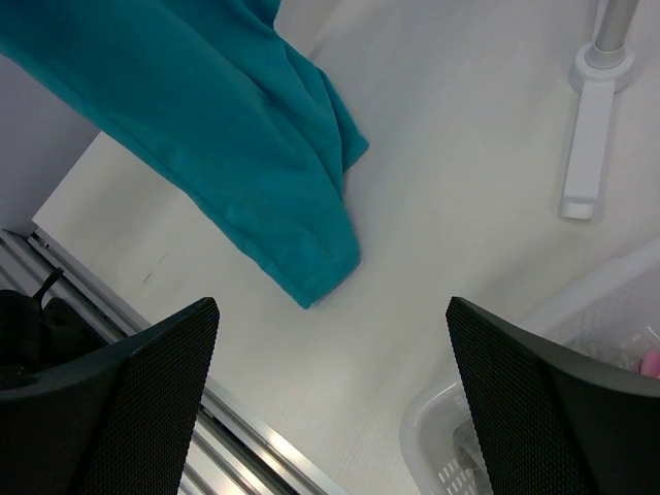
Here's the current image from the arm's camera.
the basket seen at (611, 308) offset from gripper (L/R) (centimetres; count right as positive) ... 20.8
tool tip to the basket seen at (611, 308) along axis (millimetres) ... 77
